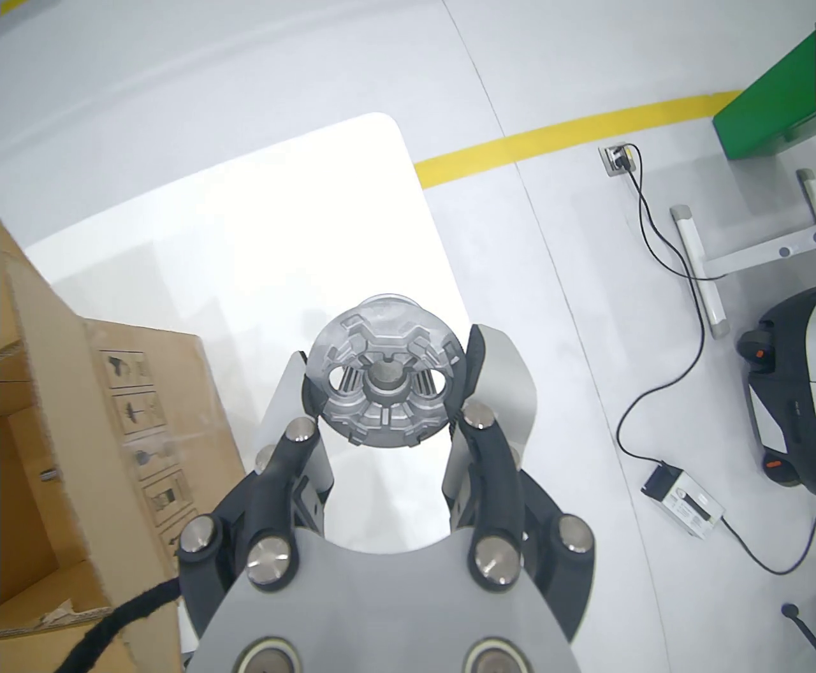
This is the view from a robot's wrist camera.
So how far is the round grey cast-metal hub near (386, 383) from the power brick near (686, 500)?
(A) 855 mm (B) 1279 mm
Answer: (B)
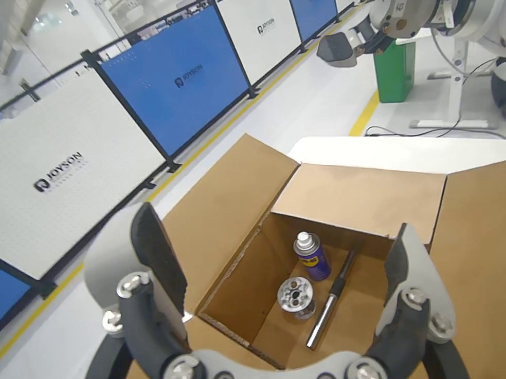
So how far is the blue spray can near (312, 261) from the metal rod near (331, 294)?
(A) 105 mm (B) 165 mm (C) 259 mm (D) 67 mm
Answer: (D)
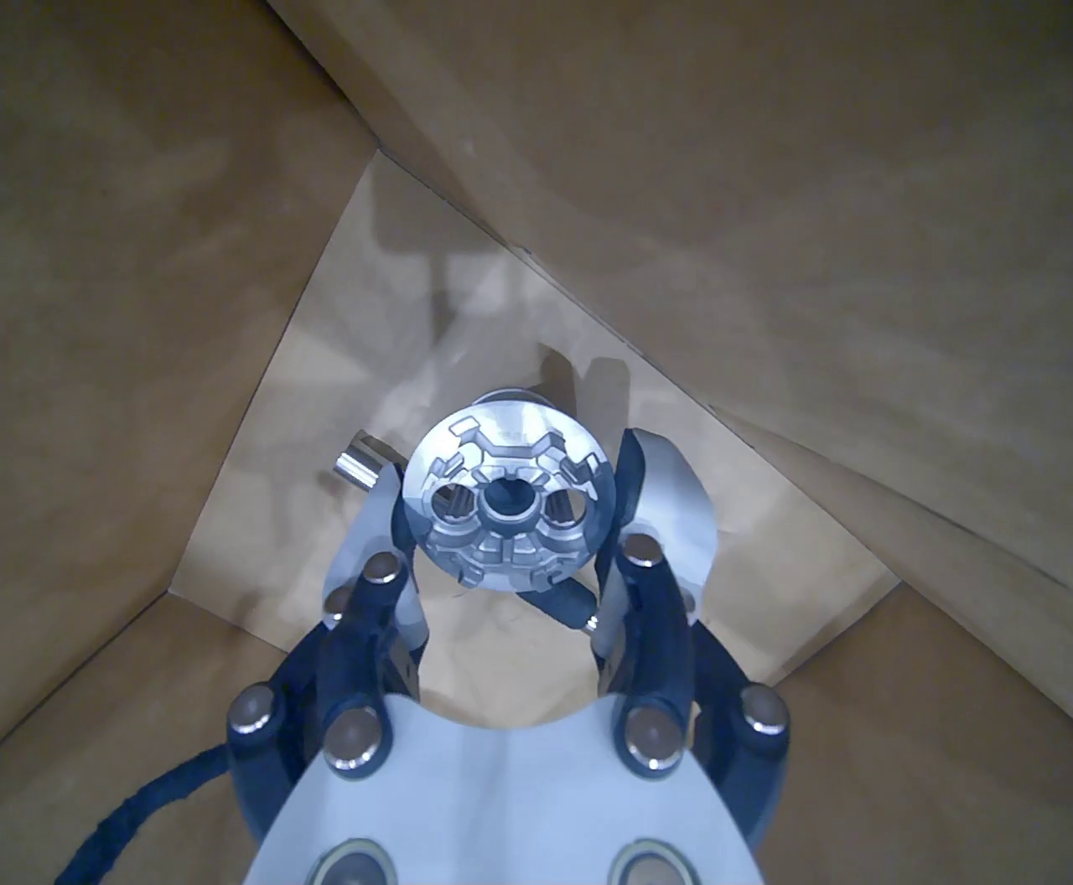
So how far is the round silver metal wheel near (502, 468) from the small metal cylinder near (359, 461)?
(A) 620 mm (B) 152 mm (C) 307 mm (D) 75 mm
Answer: (D)
